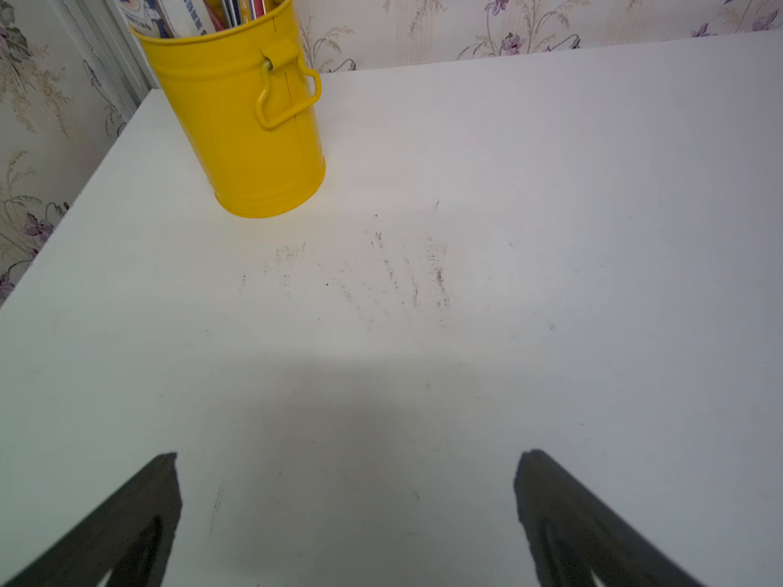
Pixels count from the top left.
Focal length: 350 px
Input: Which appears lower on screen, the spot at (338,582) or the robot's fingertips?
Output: The spot at (338,582) is lower in the image.
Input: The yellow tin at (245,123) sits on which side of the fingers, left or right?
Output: Confirmed: left.
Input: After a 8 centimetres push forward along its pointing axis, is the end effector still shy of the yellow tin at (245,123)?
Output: Yes.
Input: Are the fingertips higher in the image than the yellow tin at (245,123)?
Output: No.
